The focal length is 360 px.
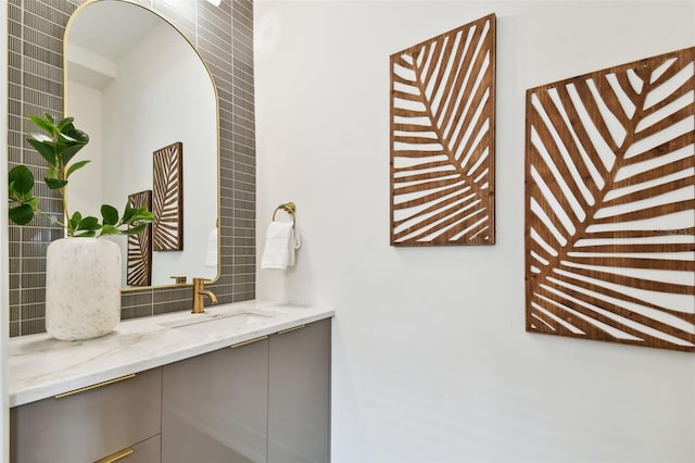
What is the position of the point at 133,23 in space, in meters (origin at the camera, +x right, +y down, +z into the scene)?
(-0.91, -0.88, 1.52)

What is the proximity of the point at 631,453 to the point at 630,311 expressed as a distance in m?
0.43

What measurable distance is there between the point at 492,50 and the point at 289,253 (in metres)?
1.23

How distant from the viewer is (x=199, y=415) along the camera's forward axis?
114cm

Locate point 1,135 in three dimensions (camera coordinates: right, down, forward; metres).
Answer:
(-0.64, -0.18, 0.67)

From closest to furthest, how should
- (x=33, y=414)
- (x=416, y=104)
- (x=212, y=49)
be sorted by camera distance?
(x=33, y=414), (x=416, y=104), (x=212, y=49)

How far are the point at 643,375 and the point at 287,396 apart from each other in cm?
123

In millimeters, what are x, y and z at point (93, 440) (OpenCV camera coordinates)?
(-638, 526, 900)

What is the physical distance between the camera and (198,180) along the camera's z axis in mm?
1774

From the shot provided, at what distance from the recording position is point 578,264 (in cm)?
116

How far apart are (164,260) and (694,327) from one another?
1.91 metres

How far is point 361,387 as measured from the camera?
5.35ft

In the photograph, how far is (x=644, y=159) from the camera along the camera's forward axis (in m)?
1.06

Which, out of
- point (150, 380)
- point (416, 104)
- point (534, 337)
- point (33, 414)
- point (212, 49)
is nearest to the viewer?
point (33, 414)

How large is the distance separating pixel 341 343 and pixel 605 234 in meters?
1.14

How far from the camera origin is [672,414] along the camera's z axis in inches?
40.6

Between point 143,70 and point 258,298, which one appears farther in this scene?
point 258,298

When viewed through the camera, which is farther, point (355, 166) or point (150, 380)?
point (355, 166)

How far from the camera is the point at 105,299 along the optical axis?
1.17 m

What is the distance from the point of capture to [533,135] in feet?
4.04

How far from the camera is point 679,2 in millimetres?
1021

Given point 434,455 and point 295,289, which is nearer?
point 434,455

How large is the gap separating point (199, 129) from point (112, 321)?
1.00 meters
